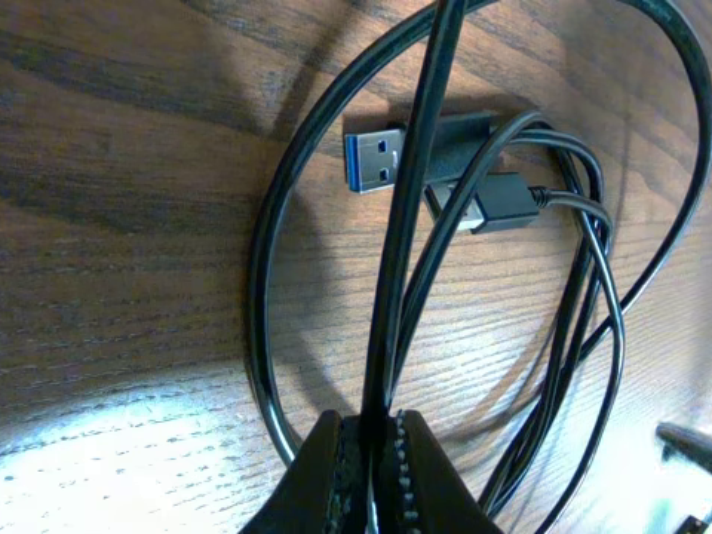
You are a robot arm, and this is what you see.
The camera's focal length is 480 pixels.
1. Which is nearer in depth, pixel [614, 120] or pixel [33, 347]? Answer in a sentence.
Measured from the camera, the closer of pixel [614, 120] and pixel [33, 347] is pixel [33, 347].
2. camera to pixel [57, 467] distance pls
Measure in inches. Answer in a sentence.
Pixel [57, 467] sits 3.3 inches from the camera.
3. How distant is pixel [254, 117] from pixel [33, 347] in inches? Answer in a sentence.
From pixel [33, 347] to pixel [254, 117] it is 2.0 inches.
4. camera to pixel [545, 473] distance pls
Measure in inches. Answer in a sentence.
Relative to the camera, pixel [545, 473] sits at a depth of 8.9 inches.
